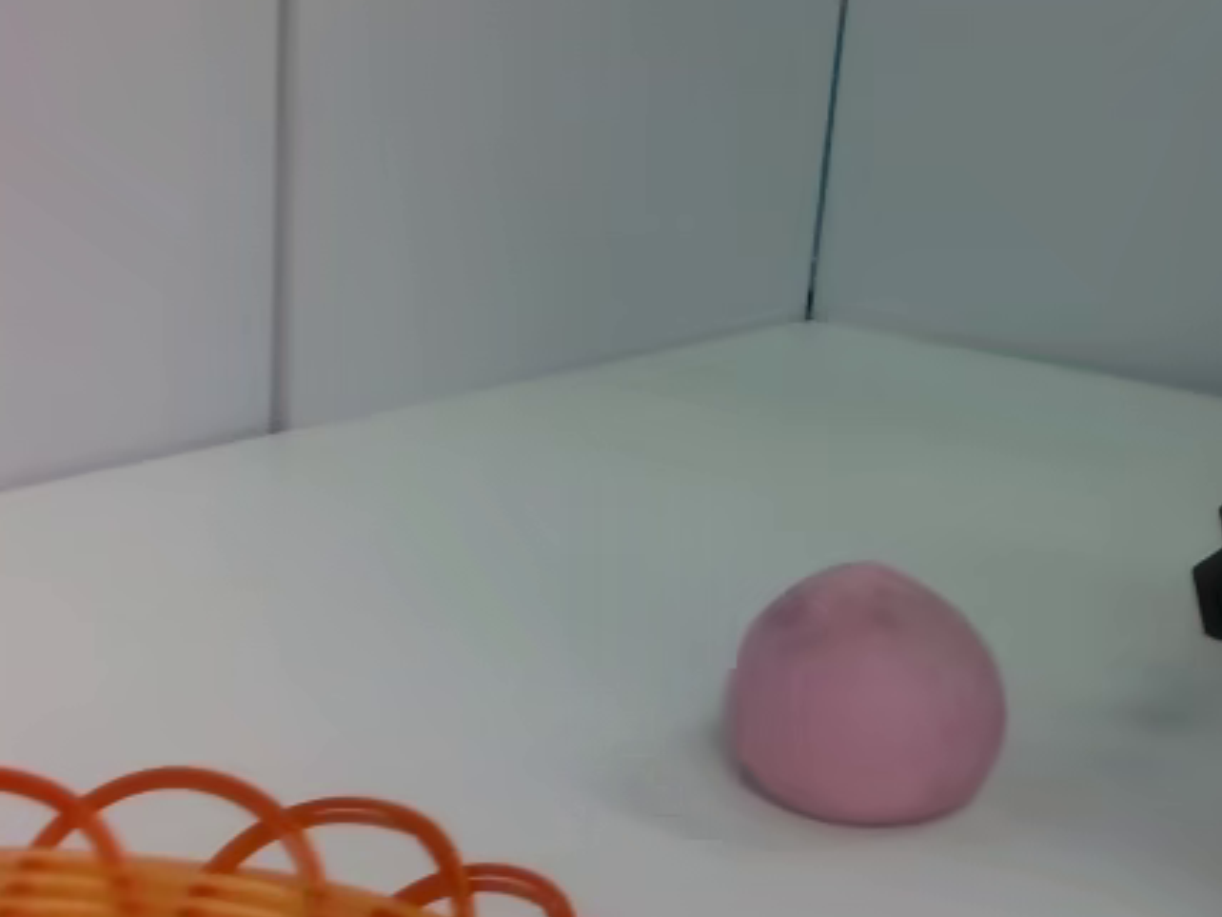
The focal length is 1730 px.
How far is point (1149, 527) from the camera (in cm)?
60.6
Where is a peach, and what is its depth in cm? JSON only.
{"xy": [866, 692], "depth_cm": 36.1}
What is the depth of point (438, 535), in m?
0.532
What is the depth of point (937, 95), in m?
0.826
